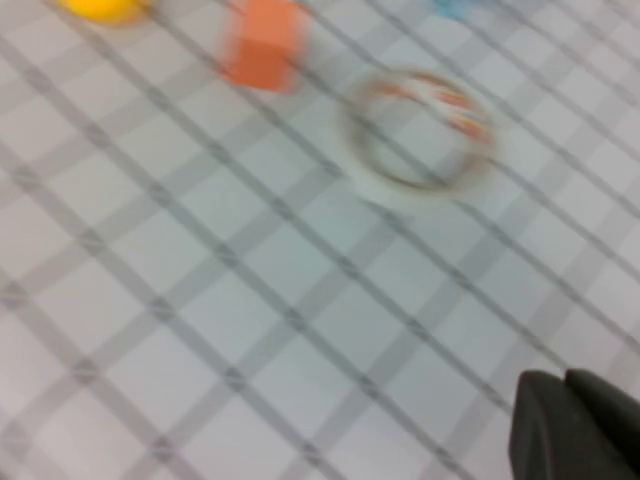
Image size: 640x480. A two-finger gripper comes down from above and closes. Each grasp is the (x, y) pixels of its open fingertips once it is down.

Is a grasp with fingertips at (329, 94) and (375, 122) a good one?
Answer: Yes

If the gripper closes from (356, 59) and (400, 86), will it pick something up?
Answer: No

